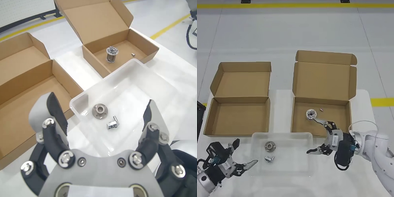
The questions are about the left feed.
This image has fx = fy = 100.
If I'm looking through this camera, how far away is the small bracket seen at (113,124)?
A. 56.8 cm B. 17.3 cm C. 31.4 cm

C

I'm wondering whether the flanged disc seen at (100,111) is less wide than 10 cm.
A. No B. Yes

B

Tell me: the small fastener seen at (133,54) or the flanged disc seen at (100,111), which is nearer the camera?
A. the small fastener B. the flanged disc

B

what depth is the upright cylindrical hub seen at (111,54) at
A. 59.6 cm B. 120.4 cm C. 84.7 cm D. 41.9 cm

D

